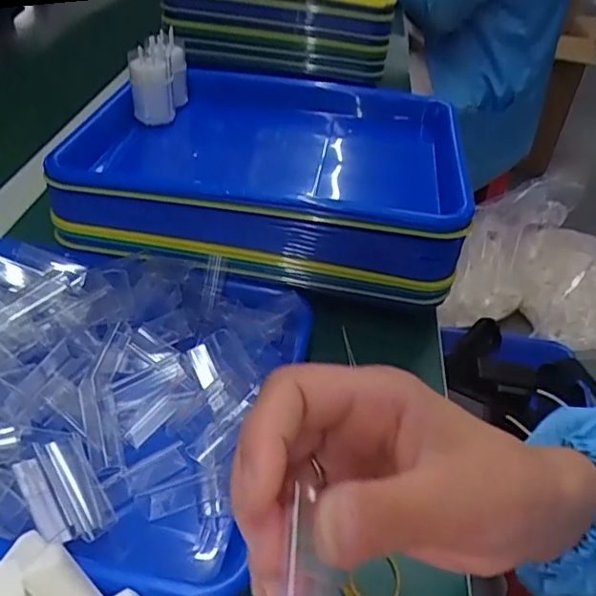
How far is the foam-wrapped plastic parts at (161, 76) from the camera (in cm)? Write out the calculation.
Edge pixels: (153, 35), (163, 125)
True span ≈ 8.7 cm
Span in pixels = sqrt((163 - 153)^2 + (125 - 35)^2) = 91 px
Focal length ≈ 580 px
Depth = focal length * true span / span in pixels = 580 * 8.7 / 91 = 55.5 cm
